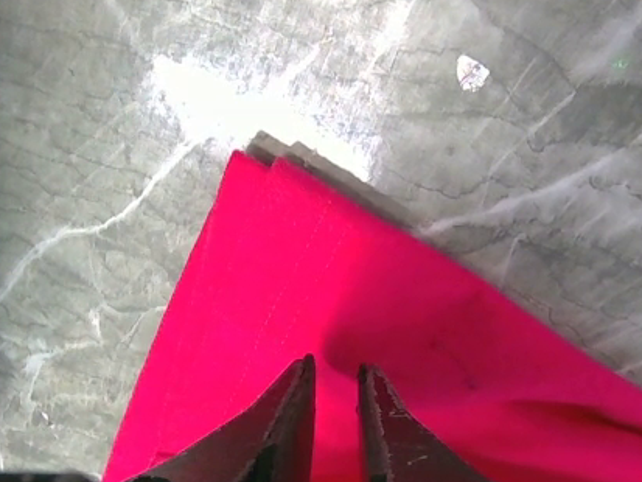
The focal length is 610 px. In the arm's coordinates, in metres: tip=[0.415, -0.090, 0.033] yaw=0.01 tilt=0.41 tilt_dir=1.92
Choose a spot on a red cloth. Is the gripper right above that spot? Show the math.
Red cloth: pixel (294, 272)
Where the gripper would land: (346, 343)
Gap right in the image ≈ -0.014 m
Gap up in the image ≈ 0.019 m
Image right, in the arm's axes = (cos(yaw), sin(yaw)) = (cos(0.01), sin(0.01)) = (1.000, 0.010)
Image up, in the arm's axes = (-sin(yaw), cos(yaw)) = (-0.010, 1.000)
Move = gap right × image right + gap up × image up = -0.014 × (1.000, 0.010) + 0.019 × (-0.010, 1.000) = (-0.014, 0.019) m
Goal = tip + move = (0.415, -0.090) + (-0.014, 0.019) = (0.401, -0.071) m
Distance to move = √((-0.014)² + 0.019²) = 0.024 m
Lined up (within 0.02 m)? 0.024 ≥ 0.02, so no
